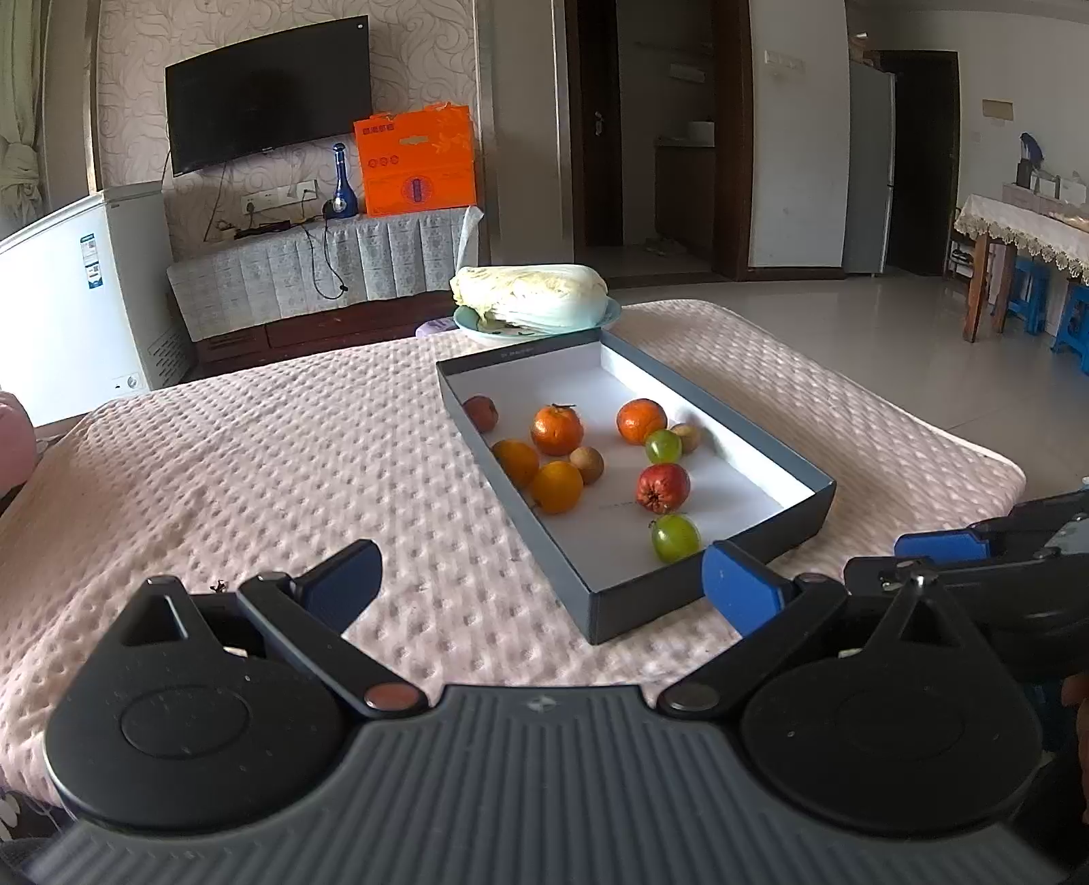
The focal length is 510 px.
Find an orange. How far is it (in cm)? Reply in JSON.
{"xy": [557, 487], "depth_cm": 32.0}
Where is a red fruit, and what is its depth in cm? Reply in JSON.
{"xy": [663, 487], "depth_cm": 30.7}
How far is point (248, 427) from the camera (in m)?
0.457
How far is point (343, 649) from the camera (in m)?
0.071
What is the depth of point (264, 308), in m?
1.673
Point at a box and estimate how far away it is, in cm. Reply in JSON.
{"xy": [417, 154], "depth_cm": 155.8}
